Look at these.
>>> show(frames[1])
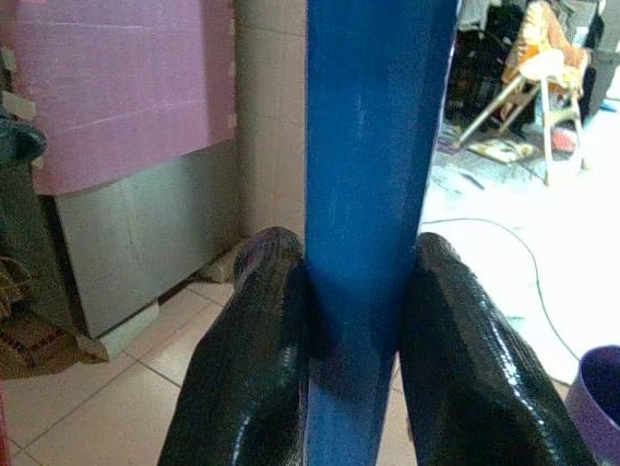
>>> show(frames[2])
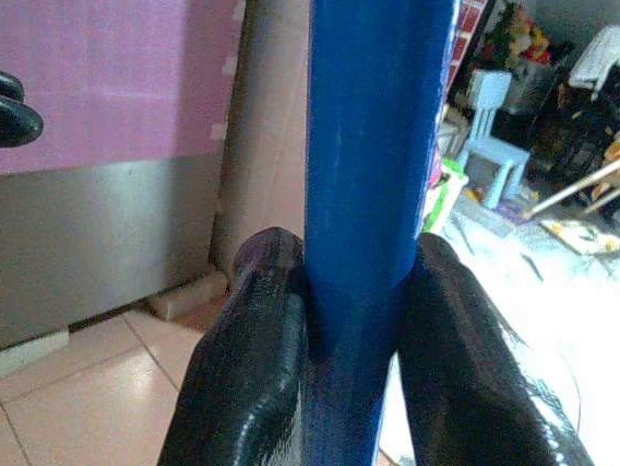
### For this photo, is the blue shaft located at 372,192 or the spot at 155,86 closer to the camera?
the blue shaft located at 372,192

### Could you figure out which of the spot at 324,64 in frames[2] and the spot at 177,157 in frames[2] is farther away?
the spot at 177,157 in frames[2]

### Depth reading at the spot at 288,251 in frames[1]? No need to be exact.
9 cm

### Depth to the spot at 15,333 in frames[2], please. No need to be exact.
87 cm

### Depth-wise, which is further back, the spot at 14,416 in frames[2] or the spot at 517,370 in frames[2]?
the spot at 14,416 in frames[2]

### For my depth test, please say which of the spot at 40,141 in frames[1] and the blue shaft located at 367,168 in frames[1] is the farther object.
the spot at 40,141 in frames[1]

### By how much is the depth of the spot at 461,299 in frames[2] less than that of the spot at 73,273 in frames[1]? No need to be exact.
89 cm

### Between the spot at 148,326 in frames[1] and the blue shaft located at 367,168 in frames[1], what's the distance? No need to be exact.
127 cm

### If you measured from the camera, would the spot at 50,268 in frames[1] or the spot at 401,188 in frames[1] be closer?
the spot at 401,188 in frames[1]

